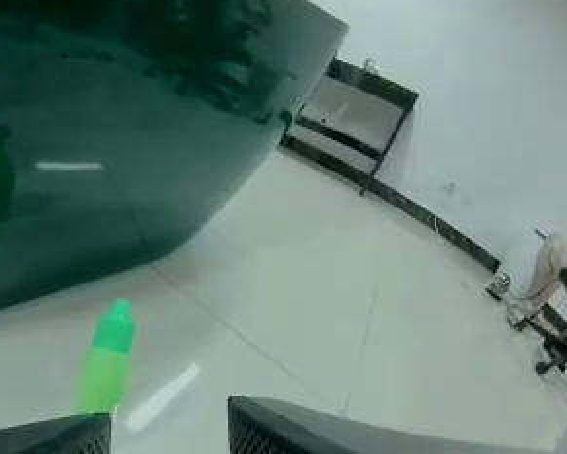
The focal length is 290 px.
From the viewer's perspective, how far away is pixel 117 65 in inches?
9.42

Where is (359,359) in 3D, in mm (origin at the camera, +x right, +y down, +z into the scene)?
(181, 284, 646)

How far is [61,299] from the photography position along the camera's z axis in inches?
14.70

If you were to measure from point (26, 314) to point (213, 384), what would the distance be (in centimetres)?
31.6

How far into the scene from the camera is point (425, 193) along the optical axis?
2.610 m

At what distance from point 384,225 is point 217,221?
1.295m

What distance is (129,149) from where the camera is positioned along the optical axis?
0.322 metres

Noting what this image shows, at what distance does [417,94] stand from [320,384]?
2089 mm

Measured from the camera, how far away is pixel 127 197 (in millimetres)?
377

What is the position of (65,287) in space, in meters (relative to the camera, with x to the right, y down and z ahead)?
(-0.357, 0.098, 0.390)

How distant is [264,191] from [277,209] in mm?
164

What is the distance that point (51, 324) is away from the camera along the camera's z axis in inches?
12.85

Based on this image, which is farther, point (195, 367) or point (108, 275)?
point (108, 275)

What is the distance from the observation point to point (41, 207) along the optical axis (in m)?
0.260

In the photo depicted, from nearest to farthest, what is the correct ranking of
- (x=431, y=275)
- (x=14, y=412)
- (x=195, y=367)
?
(x=14, y=412), (x=195, y=367), (x=431, y=275)

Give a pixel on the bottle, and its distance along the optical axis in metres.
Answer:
(106, 359), 0.167 metres

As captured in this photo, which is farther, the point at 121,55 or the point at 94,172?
the point at 94,172

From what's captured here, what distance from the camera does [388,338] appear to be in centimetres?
79.4
